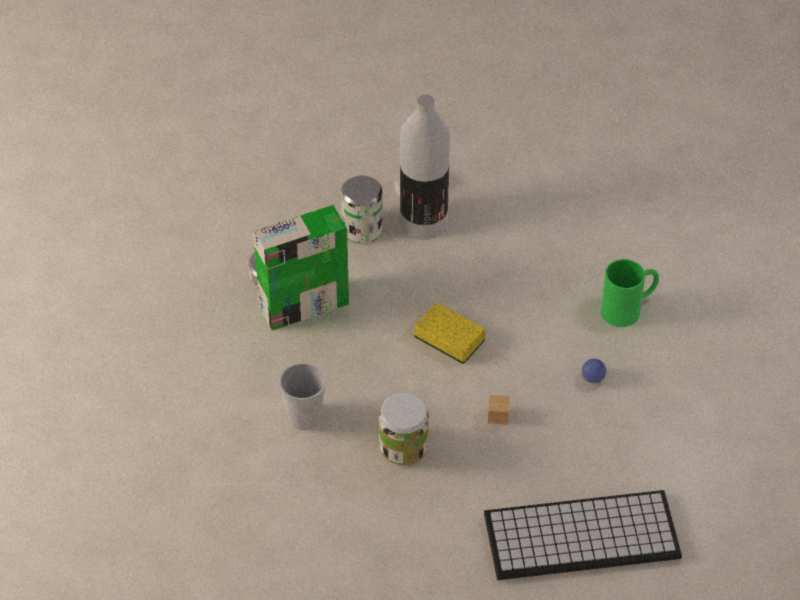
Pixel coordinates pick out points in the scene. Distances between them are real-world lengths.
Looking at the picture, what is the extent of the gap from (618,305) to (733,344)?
0.706ft

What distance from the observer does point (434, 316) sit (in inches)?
141.60

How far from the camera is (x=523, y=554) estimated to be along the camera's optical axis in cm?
329.4

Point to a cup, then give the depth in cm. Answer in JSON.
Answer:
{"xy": [303, 394], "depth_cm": 348.9}

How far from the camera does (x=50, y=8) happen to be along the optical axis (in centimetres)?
416.7

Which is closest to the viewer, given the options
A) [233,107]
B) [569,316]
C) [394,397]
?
[394,397]

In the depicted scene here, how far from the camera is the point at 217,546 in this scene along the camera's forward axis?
10.900 feet

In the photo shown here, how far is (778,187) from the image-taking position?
12.619ft

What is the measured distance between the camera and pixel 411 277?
3.699m

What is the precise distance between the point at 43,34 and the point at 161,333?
0.831m

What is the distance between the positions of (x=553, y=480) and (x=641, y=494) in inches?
5.81

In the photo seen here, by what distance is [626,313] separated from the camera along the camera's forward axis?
3.597 metres

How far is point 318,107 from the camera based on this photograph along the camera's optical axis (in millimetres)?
3982

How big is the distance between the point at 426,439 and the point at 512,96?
0.884 m

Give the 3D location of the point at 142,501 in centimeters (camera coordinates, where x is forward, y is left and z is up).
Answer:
(337.9, 42.4, -33.2)

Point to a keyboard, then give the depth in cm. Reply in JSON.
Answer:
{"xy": [581, 535], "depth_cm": 331.8}

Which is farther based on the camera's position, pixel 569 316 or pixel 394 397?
pixel 569 316

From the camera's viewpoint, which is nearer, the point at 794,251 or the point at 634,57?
the point at 794,251

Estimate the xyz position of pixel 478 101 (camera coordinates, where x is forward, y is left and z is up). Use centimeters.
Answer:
(399.4, -15.3, 38.6)
